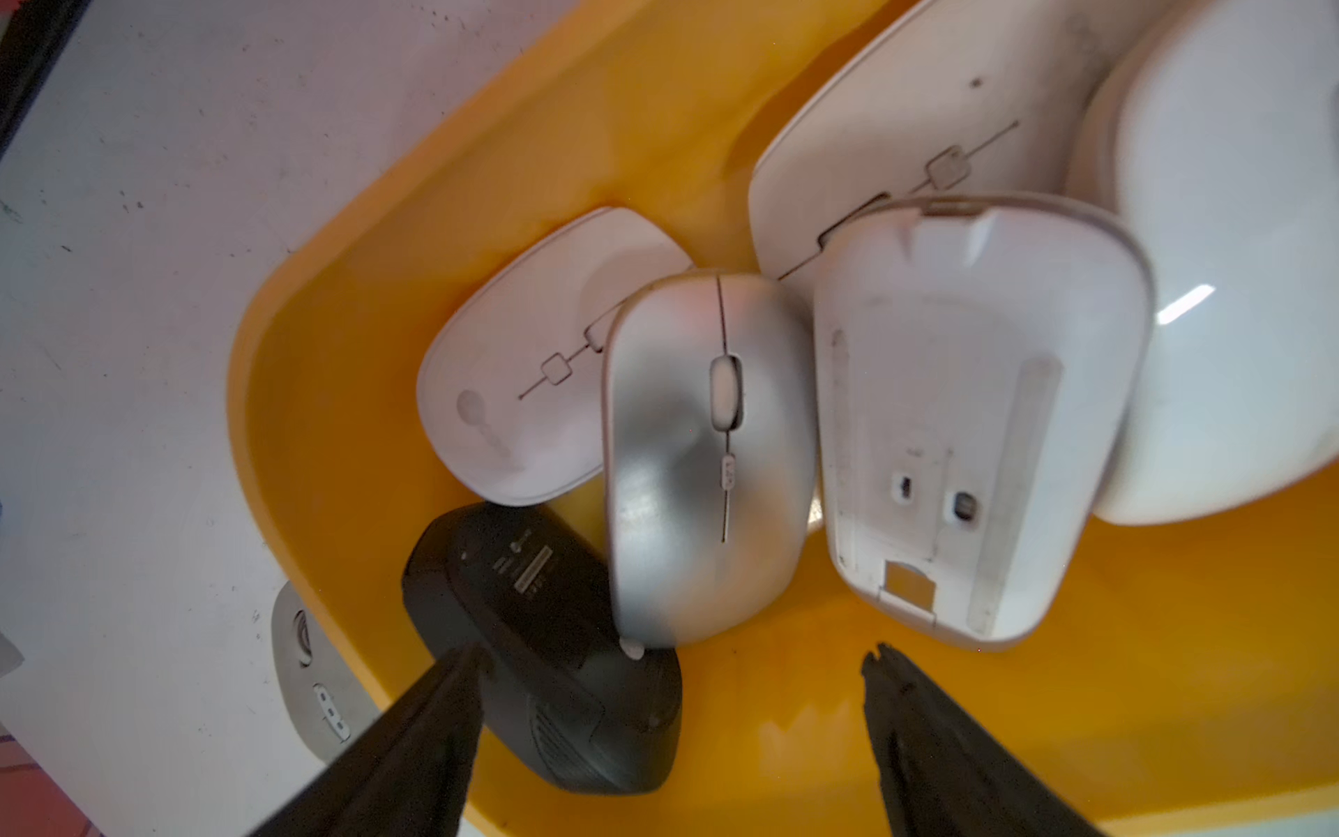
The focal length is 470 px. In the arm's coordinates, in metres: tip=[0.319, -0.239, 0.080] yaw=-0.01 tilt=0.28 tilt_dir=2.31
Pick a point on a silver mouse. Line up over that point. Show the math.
Silver mouse: at (702, 448)
Going straight down, the gripper lands at: (696, 576)
Gap right in the image ≈ 0.002 m
Gap up in the image ≈ 0.035 m
Image right, in the arm's axes = (cos(yaw), sin(yaw)) = (cos(-0.01), sin(-0.01)) = (1.000, -0.010)
Image up, in the arm's axes = (-sin(yaw), cos(yaw)) = (0.010, 1.000)
Move = gap right × image right + gap up × image up = 0.002 × (1.000, -0.010) + 0.035 × (0.010, 1.000) = (0.002, 0.035) m
Target = tip + move = (0.319, -0.239) + (0.002, 0.035) = (0.321, -0.204) m
Distance to move = √(0.002² + 0.035²) = 0.035 m
Already lined up (within 0.02 m)? 0.035 ≥ 0.02, so no
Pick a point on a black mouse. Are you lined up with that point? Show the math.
Black mouse: at (552, 653)
Going straight down, the gripper lands at: (696, 576)
Gap right in the image ≈ -0.037 m
Gap up in the image ≈ -0.017 m
Image right, in the arm's axes = (cos(yaw), sin(yaw)) = (cos(-0.01), sin(-0.01)) = (1.000, -0.010)
Image up, in the arm's axes = (-sin(yaw), cos(yaw)) = (0.010, 1.000)
Move = gap right × image right + gap up × image up = -0.037 × (1.000, -0.010) + (-0.017) × (0.010, 1.000) = (-0.037, -0.017) m
Target = tip + move = (0.319, -0.239) + (-0.037, -0.017) = (0.282, -0.256) m
Distance to move = √((-0.037)² + (-0.017)²) = 0.041 m
Lined up (within 0.02 m)? 0.041 ≥ 0.02, so no
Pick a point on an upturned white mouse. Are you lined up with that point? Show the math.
Upturned white mouse: at (971, 434)
Going straight down, the gripper lands at: (696, 576)
Gap right in the image ≈ 0.057 m
Gap up in the image ≈ 0.046 m
Image right, in the arm's axes = (cos(yaw), sin(yaw)) = (cos(-0.01), sin(-0.01)) = (1.000, -0.010)
Image up, in the arm's axes = (-sin(yaw), cos(yaw)) = (0.010, 1.000)
Move = gap right × image right + gap up × image up = 0.057 × (1.000, -0.010) + 0.046 × (0.010, 1.000) = (0.057, 0.045) m
Target = tip + move = (0.319, -0.239) + (0.057, 0.045) = (0.376, -0.194) m
Distance to move = √(0.057² + 0.045²) = 0.073 m
Lined up (within 0.02 m)? 0.073 ≥ 0.02, so no
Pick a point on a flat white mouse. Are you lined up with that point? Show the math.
Flat white mouse: at (521, 364)
Going straight down, the gripper lands at: (696, 576)
Gap right in the image ≈ -0.050 m
Gap up in the image ≈ 0.053 m
Image right, in the arm's axes = (cos(yaw), sin(yaw)) = (cos(-0.01), sin(-0.01)) = (1.000, -0.010)
Image up, in the arm's axes = (-sin(yaw), cos(yaw)) = (0.010, 1.000)
Move = gap right × image right + gap up × image up = -0.050 × (1.000, -0.010) + 0.053 × (0.010, 1.000) = (-0.049, 0.053) m
Target = tip + move = (0.319, -0.239) + (-0.049, 0.053) = (0.270, -0.186) m
Distance to move = √((-0.049)² + 0.053²) = 0.072 m
Lined up (within 0.02 m)? 0.072 ≥ 0.02, so no
